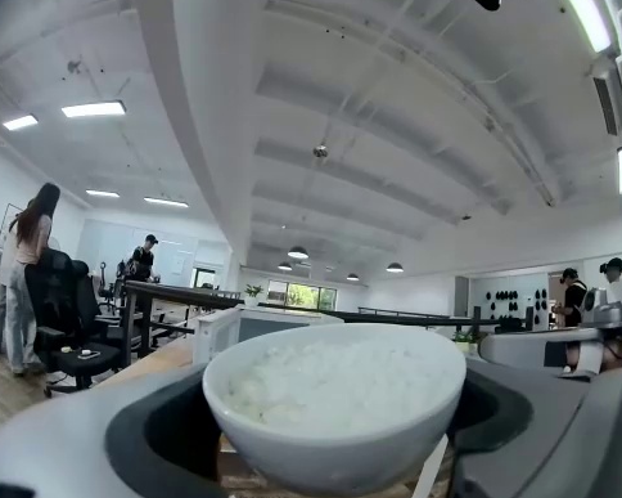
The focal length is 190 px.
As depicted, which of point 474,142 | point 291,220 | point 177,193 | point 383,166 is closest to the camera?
point 474,142

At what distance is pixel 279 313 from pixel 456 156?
150.29 inches

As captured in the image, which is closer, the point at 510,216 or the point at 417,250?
the point at 510,216

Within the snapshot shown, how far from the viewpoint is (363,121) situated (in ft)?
8.215

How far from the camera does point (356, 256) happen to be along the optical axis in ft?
21.087

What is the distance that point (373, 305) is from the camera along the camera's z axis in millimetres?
5977

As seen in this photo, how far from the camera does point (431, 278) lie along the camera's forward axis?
219.99 inches

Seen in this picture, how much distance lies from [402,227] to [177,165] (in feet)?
19.316

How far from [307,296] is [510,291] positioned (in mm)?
6764

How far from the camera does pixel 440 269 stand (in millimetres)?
5169

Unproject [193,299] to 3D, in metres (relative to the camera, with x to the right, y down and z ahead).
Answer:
(-0.714, 0.286, 1.068)

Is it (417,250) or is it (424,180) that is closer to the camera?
(424,180)

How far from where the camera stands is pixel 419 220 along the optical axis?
504.2cm

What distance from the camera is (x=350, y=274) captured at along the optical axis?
20.101 feet

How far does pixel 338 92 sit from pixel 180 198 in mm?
4126

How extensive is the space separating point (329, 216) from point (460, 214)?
3.607 meters

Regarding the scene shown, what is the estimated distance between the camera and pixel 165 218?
4.524 meters

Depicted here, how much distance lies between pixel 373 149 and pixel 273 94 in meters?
1.839

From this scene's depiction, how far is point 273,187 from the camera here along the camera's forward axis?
15.109ft

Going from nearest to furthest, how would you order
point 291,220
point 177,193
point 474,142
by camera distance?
point 474,142, point 177,193, point 291,220

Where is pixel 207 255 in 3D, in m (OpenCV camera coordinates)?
(-2.769, 0.131, 4.954)

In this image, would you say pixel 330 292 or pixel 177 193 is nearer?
pixel 177 193

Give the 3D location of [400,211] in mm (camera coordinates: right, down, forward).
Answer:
(2334, -1027, 4791)
